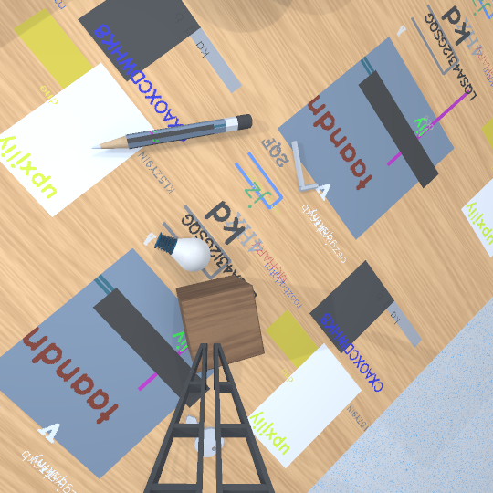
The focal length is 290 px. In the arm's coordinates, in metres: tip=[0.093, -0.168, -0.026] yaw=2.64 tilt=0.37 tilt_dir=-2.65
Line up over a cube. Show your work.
Cube: at (221, 319)
Going straight down, the gripper lands at: (199, 324)
Offset right in the image ≈ 0.016 m
Offset up in the image ≈ 0.003 m
Image right, in the arm's axes = (cos(yaw), sin(yaw)) = (cos(2.64), sin(2.64)) = (-0.877, 0.481)
Image up, in the arm's axes = (-sin(yaw), cos(yaw)) = (-0.481, -0.877)
Move = offset right × image right + offset up × image up = 0.016 × (-0.877, 0.481) + 0.003 × (-0.481, -0.877) = (-0.015, 0.005) m
Target = tip + move = (0.093, -0.168) + (-0.015, 0.005) = (0.078, -0.163) m
Distance to move = √((-0.015)² + 0.005²) = 0.016 m
Already lined up (within 0.02 m)? 0.016 < 0.02, so yes
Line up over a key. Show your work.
Key: at (207, 438)
Going straight down, the gripper lands at: (199, 324)
Offset right in the image ≈ 0.016 m
Offset up in the image ≈ -0.116 m
Image right, in the arm's axes = (cos(yaw), sin(yaw)) = (cos(2.64), sin(2.64)) = (-0.877, 0.481)
Image up, in the arm's axes = (-sin(yaw), cos(yaw)) = (-0.481, -0.877)
Move = offset right × image right + offset up × image up = 0.016 × (-0.877, 0.481) + (-0.116) × (-0.481, -0.877) = (0.042, 0.109) m
Target = tip + move = (0.093, -0.168) + (0.042, 0.109) = (0.135, -0.059) m
Distance to move = √(0.042² + 0.109²) = 0.117 m
Already lined up (within 0.02 m)? 0.117 ≥ 0.02, so no
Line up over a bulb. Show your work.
Bulb: at (185, 251)
Going straight down, the gripper lands at: (199, 324)
Offset right in the image ≈ -0.005 m
Offset up in the image ≈ 0.047 m
Image right, in the arm's axes = (cos(yaw), sin(yaw)) = (cos(2.64), sin(2.64)) = (-0.877, 0.481)
Image up, in the arm's axes = (-sin(yaw), cos(yaw)) = (-0.481, -0.877)
Move = offset right × image right + offset up × image up = -0.005 × (-0.877, 0.481) + 0.047 × (-0.481, -0.877) = (-0.018, -0.044) m
Target = tip + move = (0.093, -0.168) + (-0.018, -0.044) = (0.075, -0.212) m
Distance to move = √((-0.018)² + (-0.044)²) = 0.048 m
Already lined up (within 0.02 m)? 0.048 ≥ 0.02, so no
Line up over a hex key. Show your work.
Hex key: at (299, 171)
Going straight down, the gripper lands at: (199, 324)
Offset right in the image ≈ 0.096 m
Offset up in the image ≈ 0.114 m
Image right, in the arm's axes = (cos(yaw), sin(yaw)) = (cos(2.64), sin(2.64)) = (-0.877, 0.481)
Image up, in the arm's axes = (-sin(yaw), cos(yaw)) = (-0.481, -0.877)
Move = offset right × image right + offset up × image up = 0.096 × (-0.877, 0.481) + 0.114 × (-0.481, -0.877) = (-0.139, -0.054) m
Target = tip + move = (0.093, -0.168) + (-0.139, -0.054) = (-0.046, -0.222) m
Distance to move = √((-0.139)² + (-0.054)²) = 0.149 m
Already lined up (within 0.02 m)? 0.149 ≥ 0.02, so no
